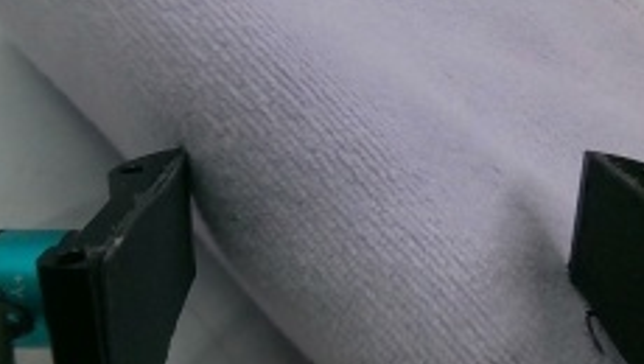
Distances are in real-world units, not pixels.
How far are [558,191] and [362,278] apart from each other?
0.048 meters

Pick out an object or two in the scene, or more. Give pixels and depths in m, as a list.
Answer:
- folded towel (404, 107): 0.092 m

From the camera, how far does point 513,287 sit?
0.088m

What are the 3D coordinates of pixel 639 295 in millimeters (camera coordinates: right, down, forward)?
(42, 15, 80)

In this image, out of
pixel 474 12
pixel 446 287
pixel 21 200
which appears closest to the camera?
pixel 446 287

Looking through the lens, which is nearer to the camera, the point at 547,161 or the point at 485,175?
the point at 485,175

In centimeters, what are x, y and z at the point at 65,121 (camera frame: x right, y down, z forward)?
(-5.3, -1.3, 12.6)

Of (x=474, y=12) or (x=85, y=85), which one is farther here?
(x=474, y=12)

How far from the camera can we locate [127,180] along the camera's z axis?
79 millimetres

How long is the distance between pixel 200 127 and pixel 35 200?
0.049 meters

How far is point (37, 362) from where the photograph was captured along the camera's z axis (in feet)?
0.292

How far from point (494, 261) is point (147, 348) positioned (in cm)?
4.9

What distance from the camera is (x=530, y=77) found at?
148 mm

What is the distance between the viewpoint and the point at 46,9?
10.2 cm

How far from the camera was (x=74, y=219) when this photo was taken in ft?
0.383

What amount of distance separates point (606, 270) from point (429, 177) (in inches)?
1.12

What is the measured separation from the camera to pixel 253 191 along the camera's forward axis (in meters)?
0.085

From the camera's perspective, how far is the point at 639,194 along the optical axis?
3.16 inches
